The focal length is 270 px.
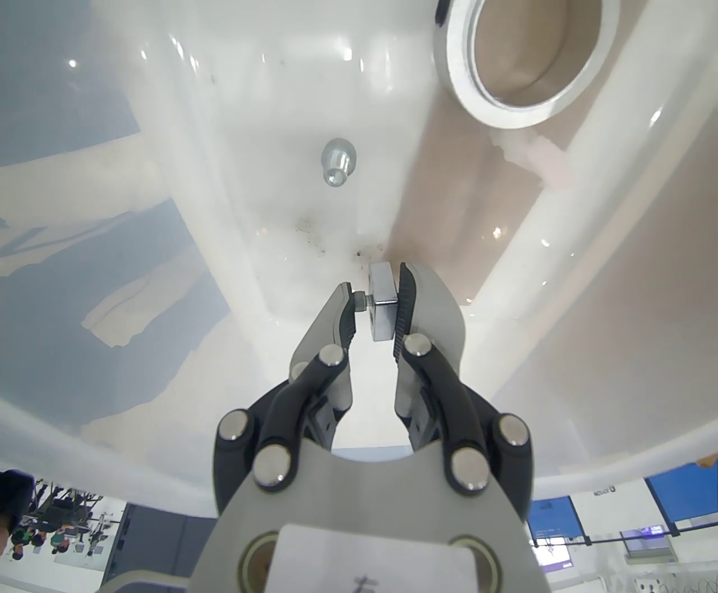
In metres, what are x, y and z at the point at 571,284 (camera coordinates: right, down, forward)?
(0.129, 0.001, 0.170)

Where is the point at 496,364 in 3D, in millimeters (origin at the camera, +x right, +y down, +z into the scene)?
(114, 72, 238)

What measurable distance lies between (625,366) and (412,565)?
0.546 feet

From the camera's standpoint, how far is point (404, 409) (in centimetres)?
9.3

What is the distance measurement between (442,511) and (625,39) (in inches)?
5.83

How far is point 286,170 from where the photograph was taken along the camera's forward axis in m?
0.102

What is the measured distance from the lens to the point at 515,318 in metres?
0.192

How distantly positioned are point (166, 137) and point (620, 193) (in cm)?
19.4

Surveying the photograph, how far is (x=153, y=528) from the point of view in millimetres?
2876

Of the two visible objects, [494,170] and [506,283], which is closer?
[494,170]

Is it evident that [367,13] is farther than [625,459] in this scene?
No

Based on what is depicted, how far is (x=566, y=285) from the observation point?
0.560ft

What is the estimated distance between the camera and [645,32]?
0.078 meters

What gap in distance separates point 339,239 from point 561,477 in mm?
158

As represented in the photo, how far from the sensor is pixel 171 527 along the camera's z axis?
284.5 centimetres

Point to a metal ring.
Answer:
[516,63]

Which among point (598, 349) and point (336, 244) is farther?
point (598, 349)

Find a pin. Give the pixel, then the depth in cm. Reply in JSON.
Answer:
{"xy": [337, 160], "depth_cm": 9.8}

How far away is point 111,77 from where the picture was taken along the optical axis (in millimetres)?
72
